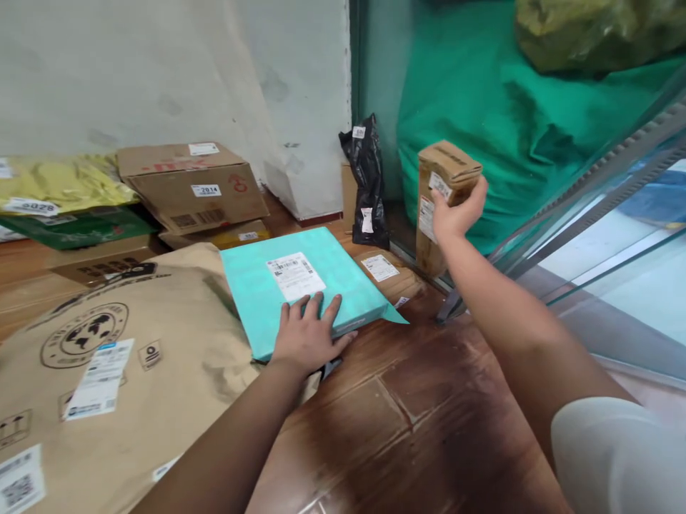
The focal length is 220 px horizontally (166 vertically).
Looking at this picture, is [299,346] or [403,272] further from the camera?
[403,272]

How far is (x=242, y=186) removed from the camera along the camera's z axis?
0.719m

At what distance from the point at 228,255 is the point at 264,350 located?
27.1 centimetres

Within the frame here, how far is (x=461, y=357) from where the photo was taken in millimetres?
580

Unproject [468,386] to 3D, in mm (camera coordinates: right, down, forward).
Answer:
(324, 445, 530)

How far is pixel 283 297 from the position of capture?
0.431m

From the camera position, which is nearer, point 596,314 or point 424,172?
point 424,172

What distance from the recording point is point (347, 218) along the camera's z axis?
0.986 m

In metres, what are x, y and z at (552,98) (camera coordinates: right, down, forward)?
(0.334, -0.339, 0.301)

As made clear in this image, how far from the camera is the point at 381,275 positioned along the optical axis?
0.649 metres

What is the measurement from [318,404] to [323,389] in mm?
37

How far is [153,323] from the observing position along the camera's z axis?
45.0cm

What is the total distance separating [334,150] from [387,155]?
0.697 ft

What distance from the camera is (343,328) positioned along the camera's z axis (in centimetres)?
41.8

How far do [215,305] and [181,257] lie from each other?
1.066 feet

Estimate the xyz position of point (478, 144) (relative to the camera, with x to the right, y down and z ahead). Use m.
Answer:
(0.317, -0.352, 0.473)

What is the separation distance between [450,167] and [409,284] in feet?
1.416

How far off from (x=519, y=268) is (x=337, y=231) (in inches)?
30.06

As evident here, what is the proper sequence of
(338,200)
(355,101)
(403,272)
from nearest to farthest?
1. (403,272)
2. (355,101)
3. (338,200)

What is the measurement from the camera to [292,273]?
1.544ft

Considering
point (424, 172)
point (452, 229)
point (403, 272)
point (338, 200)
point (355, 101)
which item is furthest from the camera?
point (338, 200)

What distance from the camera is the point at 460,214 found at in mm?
305
